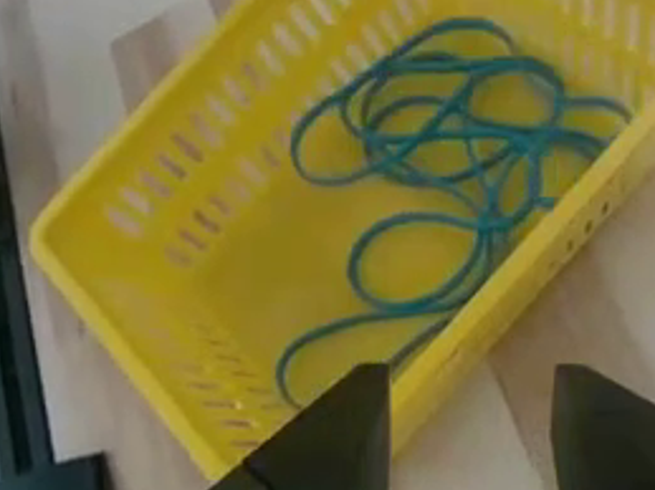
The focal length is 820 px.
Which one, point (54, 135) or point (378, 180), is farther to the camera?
point (54, 135)

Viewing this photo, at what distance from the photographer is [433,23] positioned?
0.862ft

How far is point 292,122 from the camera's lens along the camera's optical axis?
0.259 m

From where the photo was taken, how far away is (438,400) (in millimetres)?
210

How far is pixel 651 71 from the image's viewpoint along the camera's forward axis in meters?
0.203

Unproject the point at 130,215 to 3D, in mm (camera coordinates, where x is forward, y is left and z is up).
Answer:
(243, 56, 8)

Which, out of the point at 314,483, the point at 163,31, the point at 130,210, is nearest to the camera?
the point at 314,483

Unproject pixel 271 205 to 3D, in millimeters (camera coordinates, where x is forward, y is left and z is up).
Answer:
(265, 17, 13)

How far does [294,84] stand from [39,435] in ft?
0.465

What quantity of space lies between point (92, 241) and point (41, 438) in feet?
0.260

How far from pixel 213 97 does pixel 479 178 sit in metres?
0.080

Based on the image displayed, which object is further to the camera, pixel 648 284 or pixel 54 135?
pixel 54 135

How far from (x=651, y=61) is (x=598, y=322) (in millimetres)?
70

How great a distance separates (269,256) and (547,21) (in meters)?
0.109

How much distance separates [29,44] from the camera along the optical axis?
34.3 centimetres

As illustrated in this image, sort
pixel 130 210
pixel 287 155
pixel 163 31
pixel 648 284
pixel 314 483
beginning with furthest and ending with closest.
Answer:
1. pixel 163 31
2. pixel 287 155
3. pixel 130 210
4. pixel 648 284
5. pixel 314 483

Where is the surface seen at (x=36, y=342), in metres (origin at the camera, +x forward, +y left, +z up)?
(0.290, 0.099, -0.034)

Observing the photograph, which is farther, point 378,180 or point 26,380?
point 26,380

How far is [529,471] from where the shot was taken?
0.211 meters

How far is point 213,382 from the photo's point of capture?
0.219 meters

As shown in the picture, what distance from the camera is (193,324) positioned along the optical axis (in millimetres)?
246

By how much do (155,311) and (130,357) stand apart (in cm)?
3.4

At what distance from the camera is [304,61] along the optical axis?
24.9 centimetres
